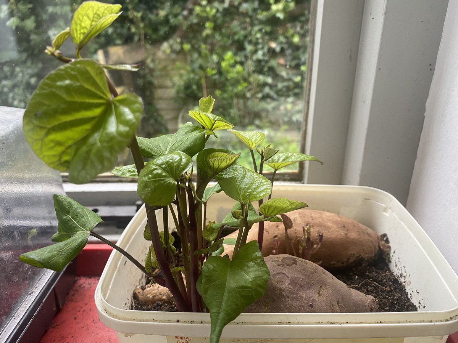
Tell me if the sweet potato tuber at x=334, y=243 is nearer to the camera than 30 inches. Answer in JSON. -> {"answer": true}
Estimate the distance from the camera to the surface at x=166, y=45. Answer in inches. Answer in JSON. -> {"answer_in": 19}
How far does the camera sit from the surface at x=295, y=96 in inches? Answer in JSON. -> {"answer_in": 20}
